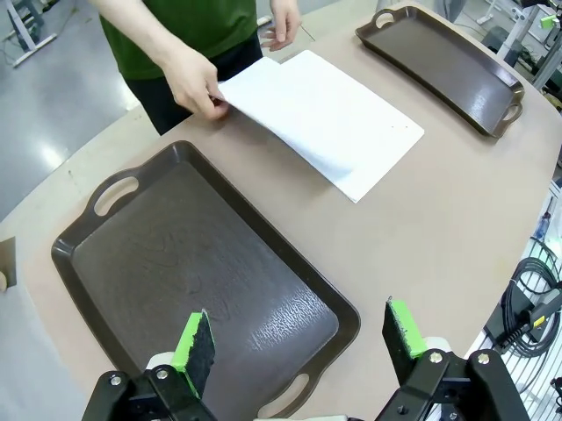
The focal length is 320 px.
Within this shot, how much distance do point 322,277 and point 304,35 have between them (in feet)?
6.576

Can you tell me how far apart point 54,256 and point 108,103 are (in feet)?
5.138

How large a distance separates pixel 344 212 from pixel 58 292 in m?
0.463

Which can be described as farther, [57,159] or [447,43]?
[57,159]

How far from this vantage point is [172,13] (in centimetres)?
49.8

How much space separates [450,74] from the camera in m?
0.611

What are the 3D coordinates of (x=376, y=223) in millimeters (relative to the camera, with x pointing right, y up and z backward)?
(144, -13, -465)

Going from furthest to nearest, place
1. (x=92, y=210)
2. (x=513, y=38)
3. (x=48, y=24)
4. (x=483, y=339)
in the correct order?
(x=48, y=24) → (x=513, y=38) → (x=483, y=339) → (x=92, y=210)

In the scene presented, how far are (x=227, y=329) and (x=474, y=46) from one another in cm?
85.4

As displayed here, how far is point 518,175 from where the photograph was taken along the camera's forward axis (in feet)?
1.711

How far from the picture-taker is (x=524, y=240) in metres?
0.466

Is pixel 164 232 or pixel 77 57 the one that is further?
pixel 77 57

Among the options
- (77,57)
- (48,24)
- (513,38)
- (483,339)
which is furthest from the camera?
(48,24)

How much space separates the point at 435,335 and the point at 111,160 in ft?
5.149

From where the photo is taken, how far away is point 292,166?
0.498 meters

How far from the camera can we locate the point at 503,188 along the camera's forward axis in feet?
1.659

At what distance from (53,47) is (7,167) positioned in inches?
46.98

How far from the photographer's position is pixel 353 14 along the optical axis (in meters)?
2.086

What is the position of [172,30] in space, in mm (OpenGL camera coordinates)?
(-215, 369, -535)

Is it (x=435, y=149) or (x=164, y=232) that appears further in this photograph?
(x=435, y=149)

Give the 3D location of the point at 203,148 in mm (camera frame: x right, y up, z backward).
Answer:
(-127, 109, -505)

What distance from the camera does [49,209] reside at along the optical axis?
1325 millimetres

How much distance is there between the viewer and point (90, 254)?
1.380 ft
